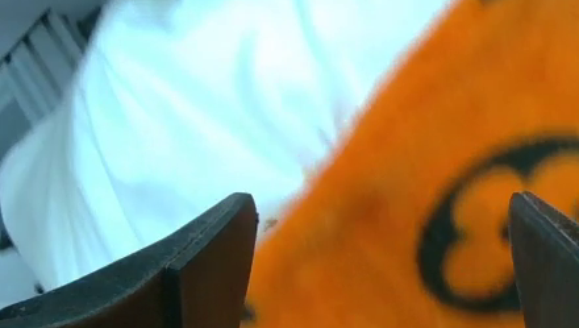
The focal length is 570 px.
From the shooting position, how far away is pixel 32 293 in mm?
403

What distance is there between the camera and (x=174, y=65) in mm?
227

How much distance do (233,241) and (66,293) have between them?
45 millimetres

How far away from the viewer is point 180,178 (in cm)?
22.3

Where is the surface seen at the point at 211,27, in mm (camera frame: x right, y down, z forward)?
(-29, -52, 225)

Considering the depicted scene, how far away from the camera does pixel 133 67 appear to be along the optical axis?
23.1cm

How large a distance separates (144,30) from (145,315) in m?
0.168

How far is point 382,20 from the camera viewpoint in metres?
0.209

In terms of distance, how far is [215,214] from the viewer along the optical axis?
13.0cm

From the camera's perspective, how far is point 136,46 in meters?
0.233

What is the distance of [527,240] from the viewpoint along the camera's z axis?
12.1 cm

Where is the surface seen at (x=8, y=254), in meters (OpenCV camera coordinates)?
(-0.180, 0.059, 0.408)

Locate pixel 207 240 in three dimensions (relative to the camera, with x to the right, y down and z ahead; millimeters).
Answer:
(-15, 14, 112)

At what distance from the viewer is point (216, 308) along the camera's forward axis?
0.387 ft
